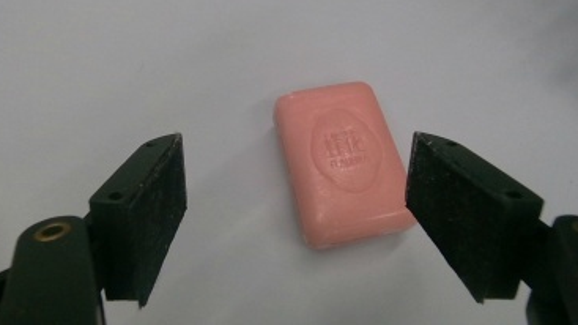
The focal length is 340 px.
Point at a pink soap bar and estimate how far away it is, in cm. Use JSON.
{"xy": [340, 153], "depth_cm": 16.2}
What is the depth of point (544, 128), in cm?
19.7
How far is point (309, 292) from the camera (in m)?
0.16
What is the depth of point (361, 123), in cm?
16.9
